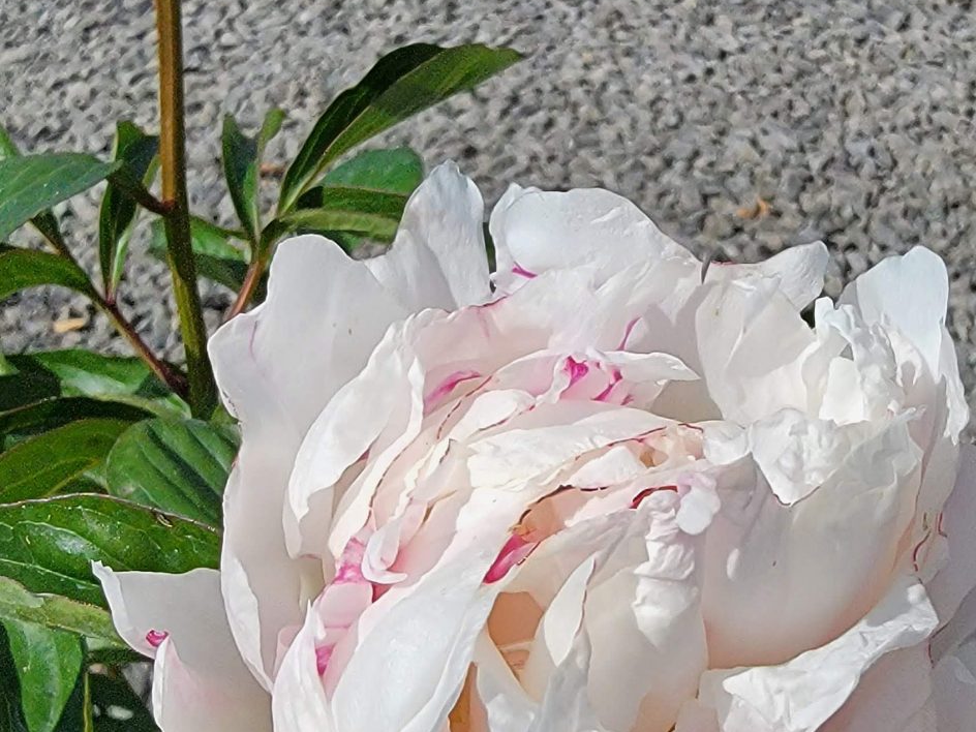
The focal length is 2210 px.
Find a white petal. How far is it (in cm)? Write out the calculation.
Location: (278, 418)
Endpoints: (244, 657), (323, 239)
Size in pixels = sqrt((323 - 244)^2 + (657 - 239)^2) = 425 px
Actual size: about 6.3 cm
Depth = focal length * actual size / size in pixels = 2210 * 6.3 / 425 = 32.8 cm
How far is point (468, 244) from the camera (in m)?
0.34
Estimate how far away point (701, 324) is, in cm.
33.1
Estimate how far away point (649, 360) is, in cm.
32.4
